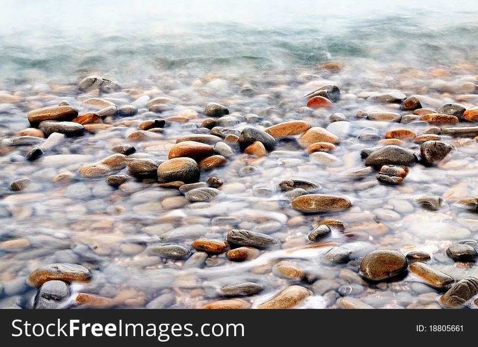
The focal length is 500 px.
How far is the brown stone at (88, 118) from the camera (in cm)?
388.9
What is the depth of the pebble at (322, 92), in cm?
450.8
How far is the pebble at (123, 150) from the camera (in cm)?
330.5
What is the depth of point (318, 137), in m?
3.475
